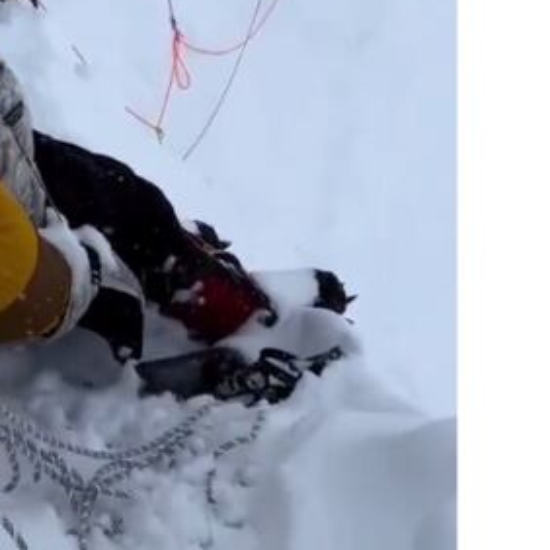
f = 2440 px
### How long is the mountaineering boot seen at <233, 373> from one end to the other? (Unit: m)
0.330 meters

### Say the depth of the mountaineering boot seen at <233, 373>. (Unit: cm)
399.1 centimeters

